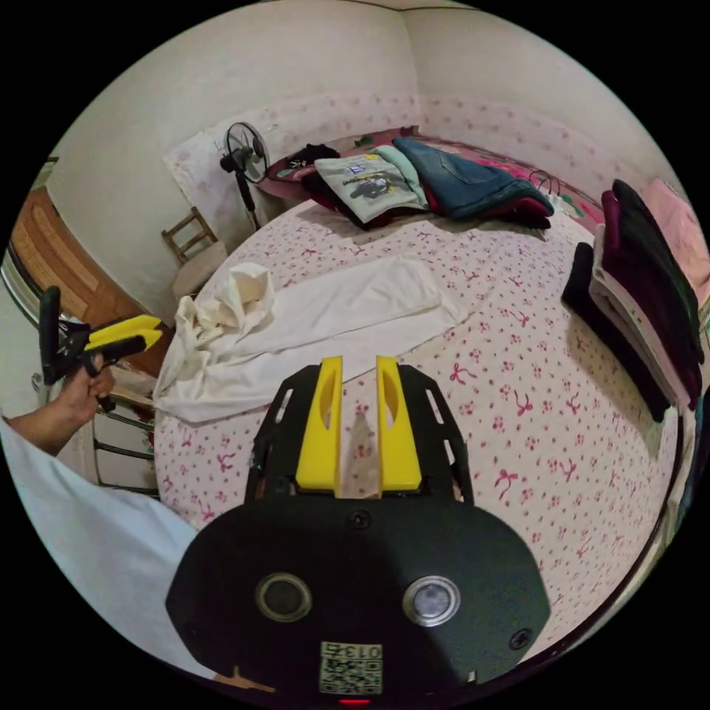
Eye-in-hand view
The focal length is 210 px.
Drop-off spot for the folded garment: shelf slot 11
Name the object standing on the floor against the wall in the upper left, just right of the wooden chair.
A black standing fan

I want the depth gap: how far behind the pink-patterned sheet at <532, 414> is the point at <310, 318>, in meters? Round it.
0.11 m, approximately.

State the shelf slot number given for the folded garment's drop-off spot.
The folded garment's drop-off spot is shelf slot 11.

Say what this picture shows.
A wrist-view fisheye image shows a black and yellow gripper over a bed with a cream-coloured garment spread out and stacks of folded clothes around it.

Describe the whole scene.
A bed covered with a white sheet patterned in pink bows and flowers holds a loosely spread cream garment, with folded clothes stacked at the back and on the right. A black gripper with yellow jaws points over the bed, and a hand on the left holds a similar gripper. A fan and a wooden chair stand by the pale wall beyond the bed.

